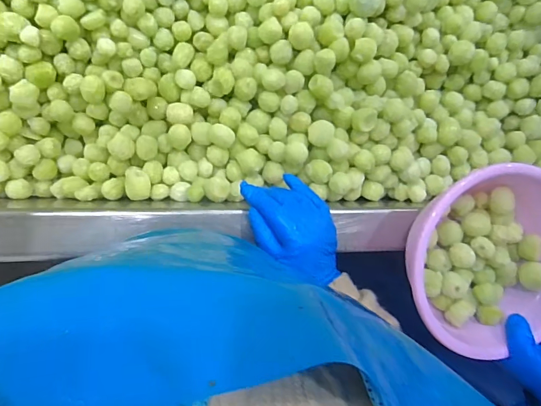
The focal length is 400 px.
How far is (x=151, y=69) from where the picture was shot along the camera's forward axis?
0.520 metres

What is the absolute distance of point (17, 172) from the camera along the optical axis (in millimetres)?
490

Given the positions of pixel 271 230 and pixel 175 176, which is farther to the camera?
pixel 175 176

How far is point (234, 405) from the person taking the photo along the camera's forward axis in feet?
0.584

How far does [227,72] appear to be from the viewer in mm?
496

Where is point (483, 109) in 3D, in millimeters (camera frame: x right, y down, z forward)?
(319, -141, 611)

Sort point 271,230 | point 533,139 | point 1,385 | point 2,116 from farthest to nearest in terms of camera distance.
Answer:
point 533,139 > point 2,116 > point 271,230 > point 1,385

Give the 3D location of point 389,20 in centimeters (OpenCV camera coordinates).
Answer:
(16.2, -24.8, 55.1)

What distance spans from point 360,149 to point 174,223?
25.6 centimetres

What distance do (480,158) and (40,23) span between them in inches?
23.78

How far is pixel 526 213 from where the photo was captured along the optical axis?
1.634ft

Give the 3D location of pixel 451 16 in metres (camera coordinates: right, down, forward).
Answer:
(0.256, -0.264, 0.576)

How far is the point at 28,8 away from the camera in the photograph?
1.501 ft

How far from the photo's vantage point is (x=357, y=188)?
54.6cm

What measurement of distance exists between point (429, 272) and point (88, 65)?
0.498m

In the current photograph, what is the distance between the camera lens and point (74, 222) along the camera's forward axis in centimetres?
40.9

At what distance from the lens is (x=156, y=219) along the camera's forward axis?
0.436m

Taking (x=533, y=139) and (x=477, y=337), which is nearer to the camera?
(x=477, y=337)

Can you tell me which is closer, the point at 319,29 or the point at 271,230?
the point at 271,230

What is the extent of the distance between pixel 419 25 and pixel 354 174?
22.7cm

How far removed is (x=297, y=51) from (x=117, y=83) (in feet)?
0.763

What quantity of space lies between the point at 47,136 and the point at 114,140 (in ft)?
0.306

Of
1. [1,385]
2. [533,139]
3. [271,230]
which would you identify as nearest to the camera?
[1,385]
